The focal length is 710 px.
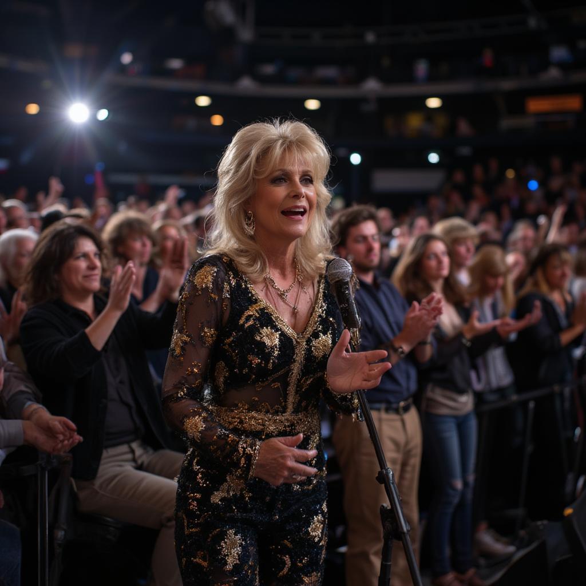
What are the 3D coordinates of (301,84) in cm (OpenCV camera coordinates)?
(22, -512, 1742)

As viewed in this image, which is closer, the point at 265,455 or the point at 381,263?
the point at 265,455

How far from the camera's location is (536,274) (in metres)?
4.06

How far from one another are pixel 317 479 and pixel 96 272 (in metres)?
1.26

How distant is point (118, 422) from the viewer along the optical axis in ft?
7.84

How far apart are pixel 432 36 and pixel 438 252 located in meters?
15.0

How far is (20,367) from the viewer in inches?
93.2

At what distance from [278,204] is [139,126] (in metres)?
16.1

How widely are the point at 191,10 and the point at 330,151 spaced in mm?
14931

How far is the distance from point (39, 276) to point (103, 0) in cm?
1376

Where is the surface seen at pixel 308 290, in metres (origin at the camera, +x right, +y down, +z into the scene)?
(0.04, 0.00, 1.71)

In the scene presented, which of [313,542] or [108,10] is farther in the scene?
[108,10]

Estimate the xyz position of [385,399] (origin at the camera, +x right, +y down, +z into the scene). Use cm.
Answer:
(36, 41, 274)

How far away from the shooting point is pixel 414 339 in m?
2.33

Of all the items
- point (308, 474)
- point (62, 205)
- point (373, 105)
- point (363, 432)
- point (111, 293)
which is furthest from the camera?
point (373, 105)

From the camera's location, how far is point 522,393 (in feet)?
13.0

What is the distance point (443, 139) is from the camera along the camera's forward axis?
16.7 m

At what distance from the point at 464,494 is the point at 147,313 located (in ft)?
5.34

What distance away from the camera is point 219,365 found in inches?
62.1

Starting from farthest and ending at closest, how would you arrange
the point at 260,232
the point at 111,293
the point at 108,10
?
the point at 108,10 → the point at 111,293 → the point at 260,232

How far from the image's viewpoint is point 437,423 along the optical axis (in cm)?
306

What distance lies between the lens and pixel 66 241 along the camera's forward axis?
8.29 feet

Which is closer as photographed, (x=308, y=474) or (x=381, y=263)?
(x=308, y=474)
